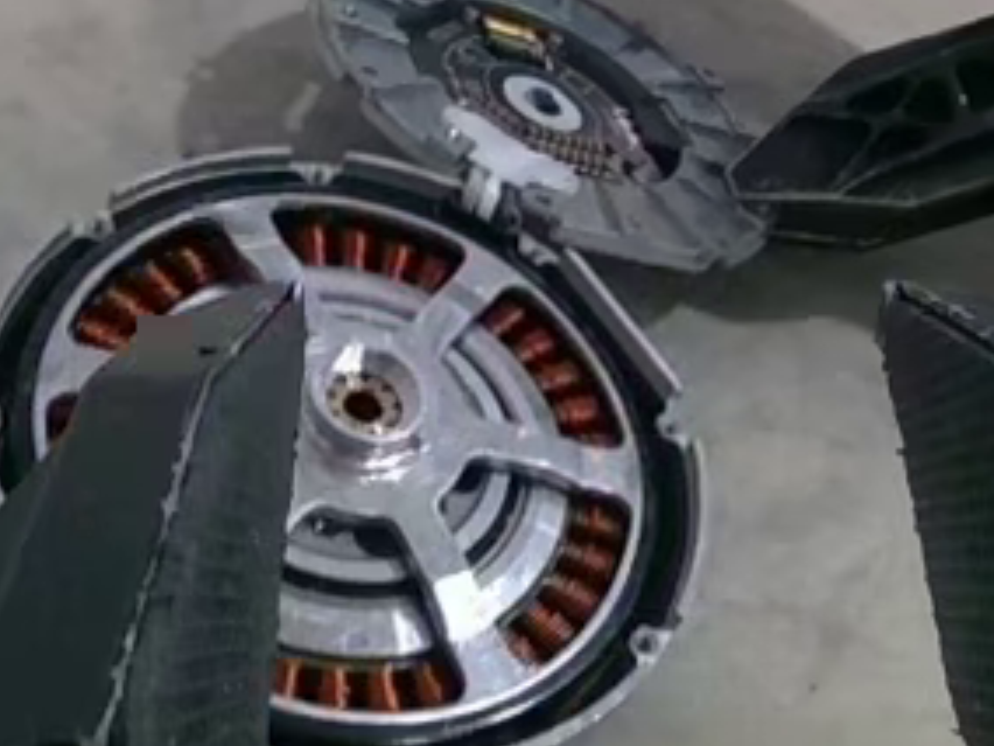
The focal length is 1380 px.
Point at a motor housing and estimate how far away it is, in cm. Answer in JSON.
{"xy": [337, 499], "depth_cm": 14.5}
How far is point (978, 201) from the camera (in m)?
0.224
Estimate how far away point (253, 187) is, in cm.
17.5
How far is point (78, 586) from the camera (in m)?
0.066
